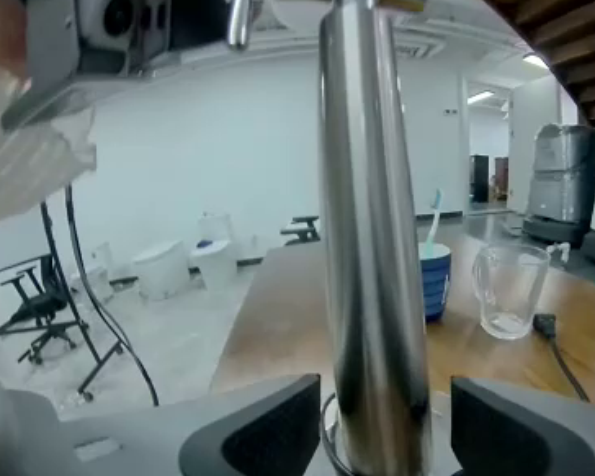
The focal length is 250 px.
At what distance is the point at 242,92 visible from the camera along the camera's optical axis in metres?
2.69

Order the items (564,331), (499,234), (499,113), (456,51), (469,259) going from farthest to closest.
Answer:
(499,113)
(456,51)
(499,234)
(469,259)
(564,331)

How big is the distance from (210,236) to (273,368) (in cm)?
277.4

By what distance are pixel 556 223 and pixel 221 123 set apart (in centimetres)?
348.1

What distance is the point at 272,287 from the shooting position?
1.658ft

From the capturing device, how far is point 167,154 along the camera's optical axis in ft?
9.42

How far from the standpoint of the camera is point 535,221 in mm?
1489

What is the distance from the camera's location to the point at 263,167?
2.86 metres

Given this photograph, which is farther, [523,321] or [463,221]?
[463,221]

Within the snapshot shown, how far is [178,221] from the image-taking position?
3.01 meters

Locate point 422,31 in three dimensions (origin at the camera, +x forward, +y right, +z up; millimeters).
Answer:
(1968, 1121, 2233)

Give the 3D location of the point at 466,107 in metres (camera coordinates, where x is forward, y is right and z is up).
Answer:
(2.468, 2.032, 1.766)

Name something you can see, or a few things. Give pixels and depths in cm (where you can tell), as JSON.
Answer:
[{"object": "clear glass mug", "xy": [517, 291]}, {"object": "black cable", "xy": [563, 363]}, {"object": "blue cup", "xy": [433, 278], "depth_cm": 25.3}]

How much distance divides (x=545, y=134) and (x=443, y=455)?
248.4 centimetres

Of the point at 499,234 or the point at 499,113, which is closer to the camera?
the point at 499,234

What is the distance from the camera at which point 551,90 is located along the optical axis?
1.66m

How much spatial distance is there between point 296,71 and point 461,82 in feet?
6.75

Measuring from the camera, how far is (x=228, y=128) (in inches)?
109.55
